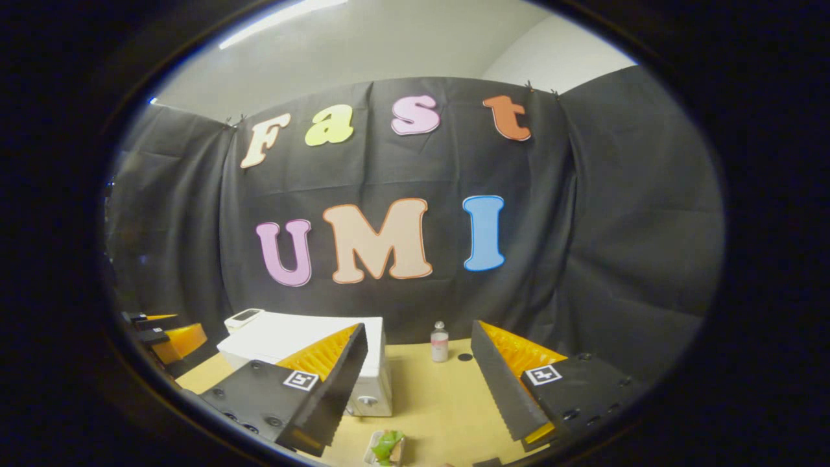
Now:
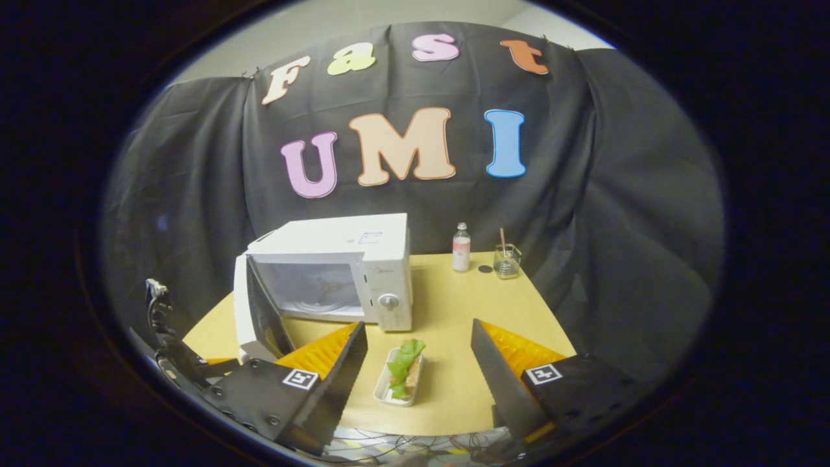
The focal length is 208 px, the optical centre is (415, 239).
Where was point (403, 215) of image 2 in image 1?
[379, 319]
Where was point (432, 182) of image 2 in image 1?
[408, 281]
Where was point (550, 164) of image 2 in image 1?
[529, 249]
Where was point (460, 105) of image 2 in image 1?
[438, 193]
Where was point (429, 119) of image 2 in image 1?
[405, 212]
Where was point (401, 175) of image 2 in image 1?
[376, 274]
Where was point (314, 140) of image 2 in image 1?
[288, 226]
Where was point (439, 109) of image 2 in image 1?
[416, 200]
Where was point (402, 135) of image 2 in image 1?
[377, 231]
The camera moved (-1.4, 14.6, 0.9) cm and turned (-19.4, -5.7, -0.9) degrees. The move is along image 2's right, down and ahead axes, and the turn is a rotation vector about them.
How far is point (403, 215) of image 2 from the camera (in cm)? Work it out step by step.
In image 1: (379, 319)
Lens distortion: too large to triangulate
Depth by eye ≈ 62.0 cm
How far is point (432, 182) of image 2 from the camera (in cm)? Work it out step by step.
In image 1: (408, 281)
Lens distortion: too large to triangulate
Depth by eye ≈ 72.8 cm
